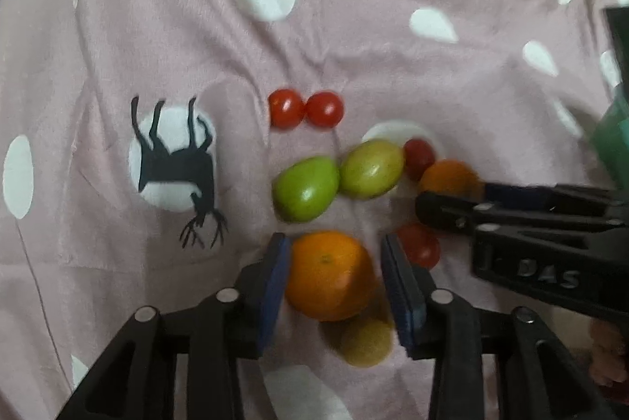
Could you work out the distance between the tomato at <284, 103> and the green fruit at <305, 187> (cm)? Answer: 7.2 centimetres
